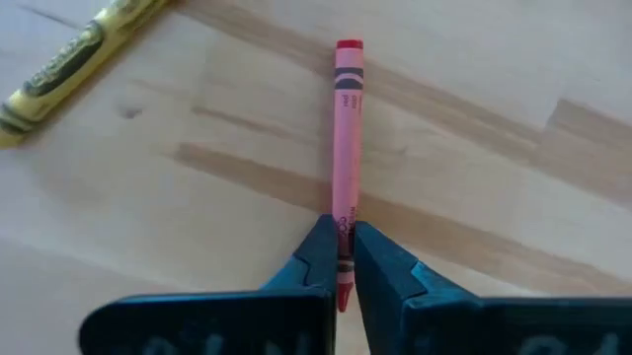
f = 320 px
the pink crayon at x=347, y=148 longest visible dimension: 9.2 cm
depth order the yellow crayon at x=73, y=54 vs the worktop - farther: The worktop
